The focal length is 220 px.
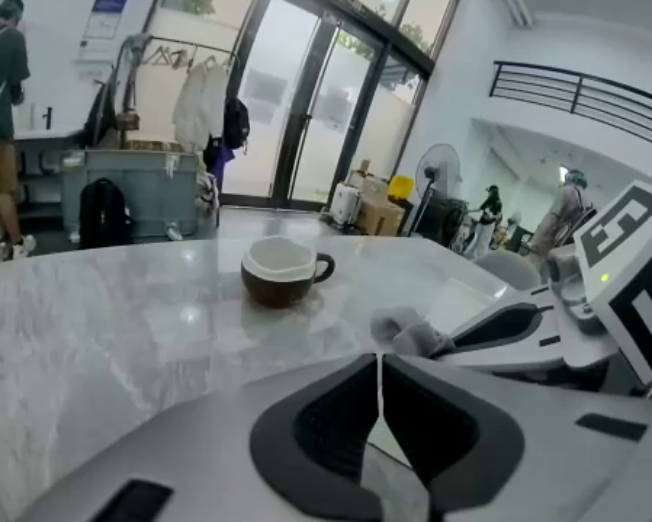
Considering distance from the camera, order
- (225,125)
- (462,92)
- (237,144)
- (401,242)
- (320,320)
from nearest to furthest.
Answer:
1. (320,320)
2. (401,242)
3. (225,125)
4. (237,144)
5. (462,92)

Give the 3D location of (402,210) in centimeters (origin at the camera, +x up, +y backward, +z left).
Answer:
(65.9, -264.9, -97.4)

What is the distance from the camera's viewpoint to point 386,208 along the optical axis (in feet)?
8.126

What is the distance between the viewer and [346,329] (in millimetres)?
288

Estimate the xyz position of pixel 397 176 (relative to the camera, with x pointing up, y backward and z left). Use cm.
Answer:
(124.3, -294.7, -100.6)

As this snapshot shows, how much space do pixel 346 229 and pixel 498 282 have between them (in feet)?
7.082

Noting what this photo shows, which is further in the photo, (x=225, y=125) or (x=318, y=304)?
(x=225, y=125)

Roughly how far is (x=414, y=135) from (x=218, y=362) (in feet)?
11.910

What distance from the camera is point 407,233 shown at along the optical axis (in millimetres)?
3023

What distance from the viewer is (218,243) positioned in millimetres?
401

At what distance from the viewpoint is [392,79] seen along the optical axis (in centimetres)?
235.9

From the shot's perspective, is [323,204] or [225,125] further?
[323,204]

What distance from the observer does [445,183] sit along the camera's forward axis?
266.6 centimetres

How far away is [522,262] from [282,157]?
248.9 cm

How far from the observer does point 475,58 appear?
7.230ft

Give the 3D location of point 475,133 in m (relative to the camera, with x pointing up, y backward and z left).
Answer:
(2.455, -3.121, -2.722)

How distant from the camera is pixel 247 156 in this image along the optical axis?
7.450 feet

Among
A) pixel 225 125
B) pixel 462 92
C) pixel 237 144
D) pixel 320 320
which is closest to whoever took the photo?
pixel 320 320

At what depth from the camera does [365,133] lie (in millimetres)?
2661

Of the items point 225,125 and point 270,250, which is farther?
point 225,125

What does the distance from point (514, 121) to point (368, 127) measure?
2468 millimetres

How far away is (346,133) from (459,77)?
7.025 feet

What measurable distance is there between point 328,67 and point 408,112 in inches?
57.43
